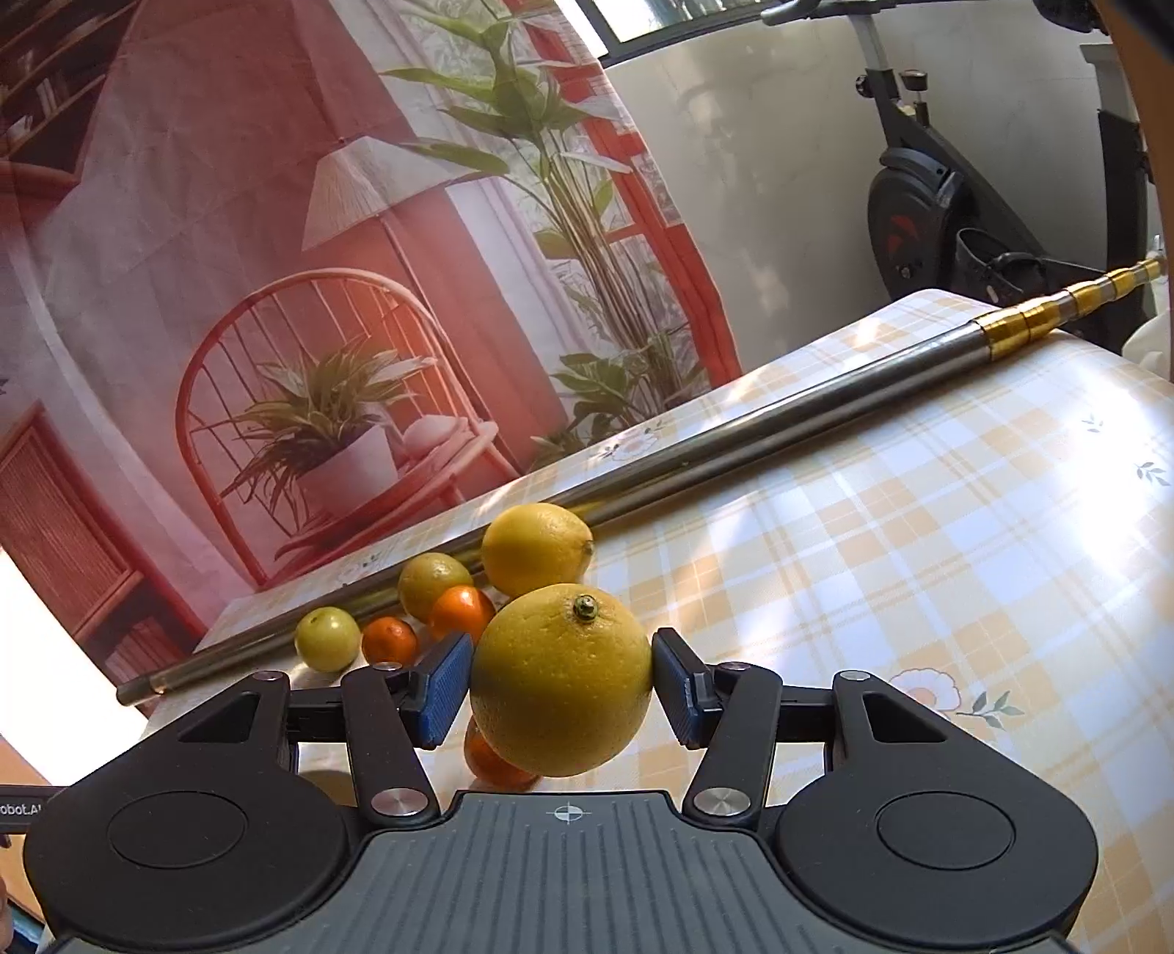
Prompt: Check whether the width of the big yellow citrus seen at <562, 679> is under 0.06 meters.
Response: Yes

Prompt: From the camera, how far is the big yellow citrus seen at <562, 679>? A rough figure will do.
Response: That's 0.12 meters.

